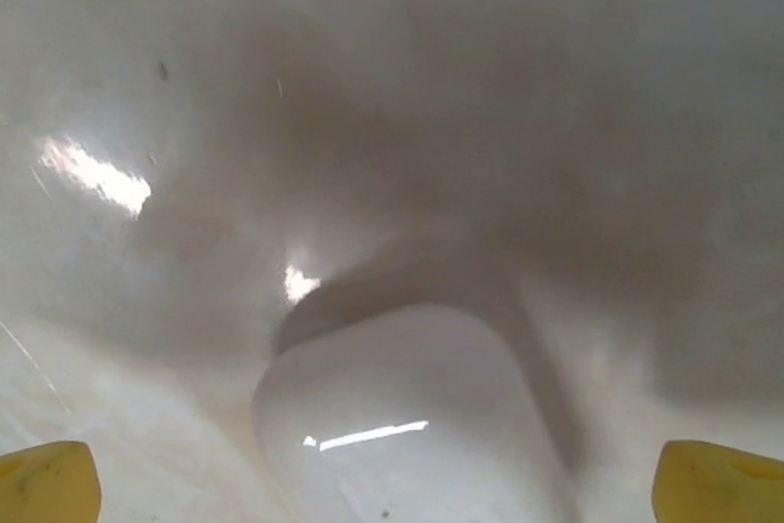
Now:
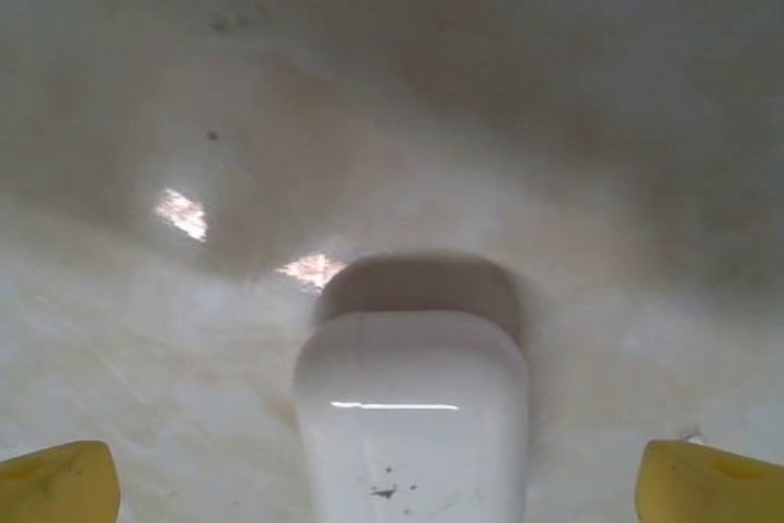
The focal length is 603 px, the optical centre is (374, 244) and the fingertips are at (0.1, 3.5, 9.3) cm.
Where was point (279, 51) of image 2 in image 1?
out of view
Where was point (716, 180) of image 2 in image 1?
[756, 186]
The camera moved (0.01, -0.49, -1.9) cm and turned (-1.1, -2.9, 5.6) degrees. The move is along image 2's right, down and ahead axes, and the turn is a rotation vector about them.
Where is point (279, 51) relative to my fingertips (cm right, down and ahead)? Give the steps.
Match in image 1: out of view, so can't triangulate
Estimated depth ≈ 10.2 cm
Right of the camera = (x - centre x) × depth / focal length = (279 - 374) × 10.2 / 603 = -1.6 cm
Down from the camera = (y - centre y) × depth / focal length = (51 - 244) × 10.2 / 603 = -3.3 cm
From the fingertips = (right, down, depth) - fingertips = (-1.6, -3.3, 10.2) - (0.1, 3.5, 9.3) = (-1.7, -6.8, 0.9) cm
Between the fingers? no
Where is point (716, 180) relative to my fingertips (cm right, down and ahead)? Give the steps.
Match in image 1: (756, 186)
Lens distortion: small
With the camera's turn undone = (756, 186) rotated by (1.1, 2.9, -5.6) degrees = (793, 132)
Parallax in x = 793 - 716 = 77 px
Pixels from centre = 793 - 374 = 419 px
Depth = (focal length × move right - pixels from centre × move ahead) / parallax = (603 × 0.01 - 419 × (-1.9)) / 77 = (6.03 - (-796.1)) / 77 = 802.13 / 77 = 10.4 cm
Right of the camera = (x - centre x) × depth / focal length = (716 - 374) × 10.4 / 603 = 5.9 cm
Down from the camera = (y - centre y) × depth / focal length = (180 - 244) × 10.4 / 603 = -1.1 cm
From the fingertips = (right, down, depth) - fingertips = (5.9, -1.1, 10.4) - (0.1, 3.5, 9.3) = (5.8, -4.6, 1.1) cm
Between the fingers? no
